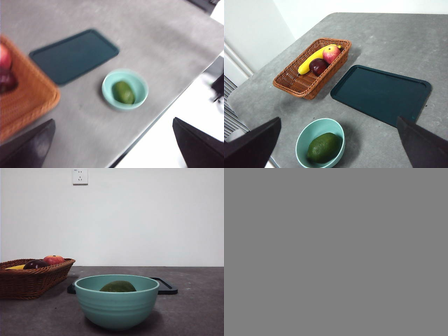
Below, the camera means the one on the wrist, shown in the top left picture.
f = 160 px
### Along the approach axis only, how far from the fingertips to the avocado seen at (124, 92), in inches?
About 11.5 in along the axis.

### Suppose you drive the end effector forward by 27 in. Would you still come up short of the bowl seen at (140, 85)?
nope

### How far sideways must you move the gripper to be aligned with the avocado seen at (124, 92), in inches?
Around 1.0 in to the right.

